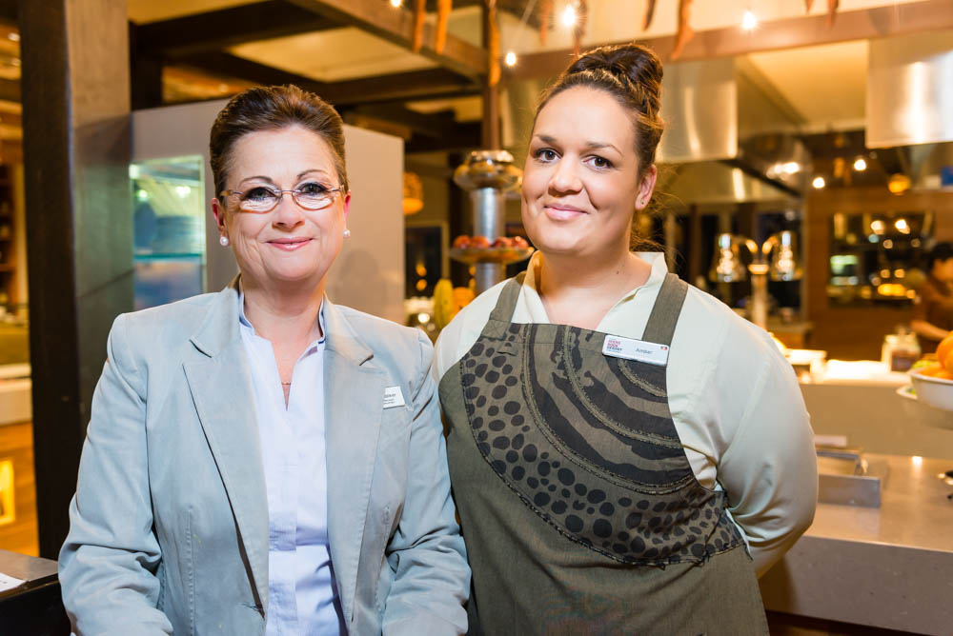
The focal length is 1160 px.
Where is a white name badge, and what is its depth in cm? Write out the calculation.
Pixel: (636, 350)
Endpoints: (602, 344), (667, 356)
Apparent size = √((667 - 602)² + (356 - 344)²) = 66 px
Real size ≈ 7.1 cm
Distance = focal length · real size / apparent size = 1160 · 7.1 / 66 = 124.8 cm
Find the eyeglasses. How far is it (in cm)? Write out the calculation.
Pixel: (274, 196)
Endpoints: (222, 197), (343, 190)
Apparent size = √((343 - 222)² + (197 - 190)²) = 121 px
Real size ≈ 13.4 cm
Distance = focal length · real size / apparent size = 1160 · 13.4 / 121 = 128.5 cm
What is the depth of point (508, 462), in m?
1.27
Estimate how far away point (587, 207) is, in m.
1.26
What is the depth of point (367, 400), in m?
1.31
